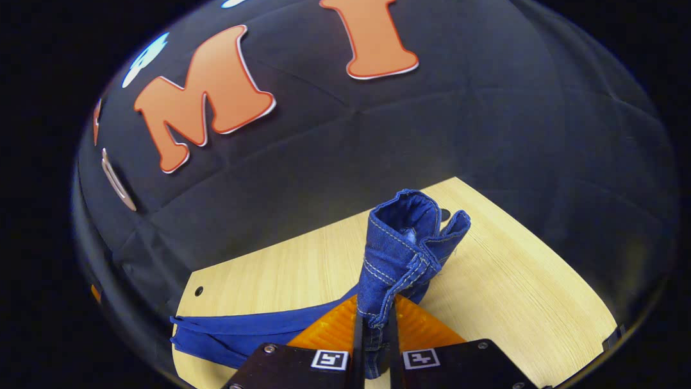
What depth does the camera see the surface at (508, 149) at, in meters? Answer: About 0.478 meters from the camera.
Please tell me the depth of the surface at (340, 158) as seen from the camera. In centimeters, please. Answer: Somewhere near 48.2 centimeters.
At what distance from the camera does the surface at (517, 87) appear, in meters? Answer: It's roughly 0.376 meters from the lens.
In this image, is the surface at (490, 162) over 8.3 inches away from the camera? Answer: yes
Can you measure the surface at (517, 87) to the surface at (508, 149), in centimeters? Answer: That's roughly 24.2 centimeters.
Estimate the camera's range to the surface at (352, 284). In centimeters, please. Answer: Roughly 37.3 centimeters from the viewpoint.
